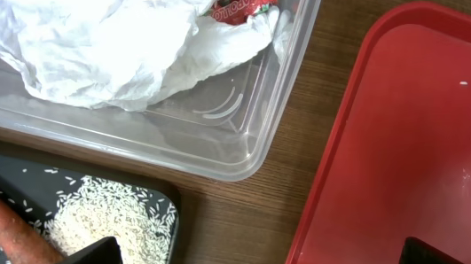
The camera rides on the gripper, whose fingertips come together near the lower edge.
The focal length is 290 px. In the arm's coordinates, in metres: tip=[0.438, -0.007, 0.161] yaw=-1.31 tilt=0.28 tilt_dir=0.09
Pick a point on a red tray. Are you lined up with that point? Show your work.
Red tray: at (431, 175)
Spot straight below the gripper: (253, 155)
Error right in the image ≈ 0.170 m
Error up in the image ≈ -0.019 m
Image right, in the arm's axes = (cos(yaw), sin(yaw)) = (cos(-1.31), sin(-1.31)) = (0.258, -0.966)
Image up, in the arm's axes = (-sin(yaw), cos(yaw)) = (0.966, 0.258)
Move = error right × image right + error up × image up = 0.170 × (0.258, -0.966) + (-0.019) × (0.966, 0.258) = (0.026, -0.169) m
New position = tip + move = (0.438, -0.007) + (0.026, -0.169) = (0.464, -0.176) m
Distance to move = √(0.026² + (-0.169)²) = 0.171 m
Lined up (within 0.02 m)? 0.171 ≥ 0.02, so no
